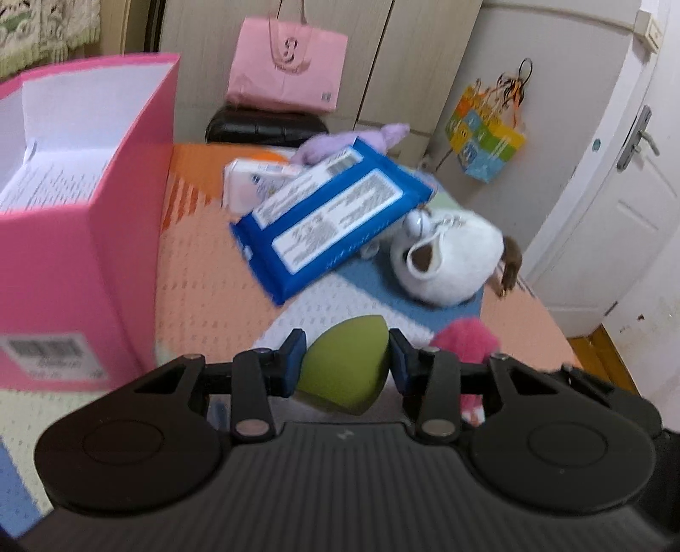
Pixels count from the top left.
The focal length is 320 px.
1. The point at (590,184) closer than 1 m to the lens?
A) Yes B) No
A) Yes
2. depth of the point at (105,156)
A) 0.259 m B) 0.452 m
A) 0.259 m
3. How much is the distance from the point at (590,184) to the point at (105,156)?
A) 1.005 m B) 0.580 m C) 1.744 m
A) 1.005 m
4. Depth of the green sponge at (345,370) from the viewer?
A) 0.128 m B) 0.274 m
A) 0.128 m
5. Less than 0.6 m between the lens and the point at (454,84)?
A) No B) Yes
A) No
